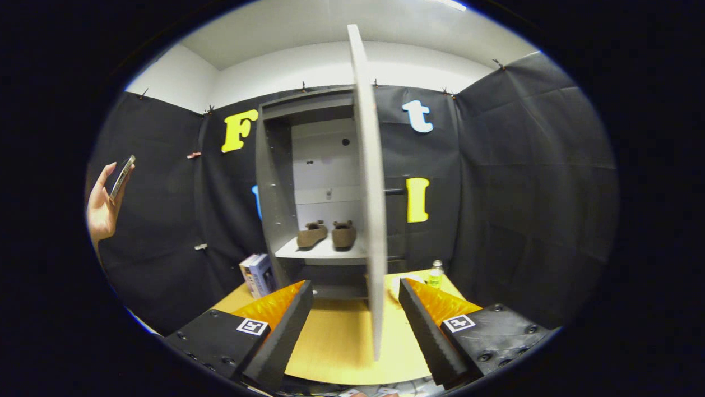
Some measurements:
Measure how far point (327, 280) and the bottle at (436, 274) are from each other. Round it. 0.46m
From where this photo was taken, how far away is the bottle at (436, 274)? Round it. 0.62m
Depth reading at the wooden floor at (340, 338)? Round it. 0.44m
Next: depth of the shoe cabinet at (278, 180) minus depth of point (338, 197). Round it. -0.16m
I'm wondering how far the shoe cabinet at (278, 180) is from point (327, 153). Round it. 0.27m
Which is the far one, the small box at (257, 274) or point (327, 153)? point (327, 153)
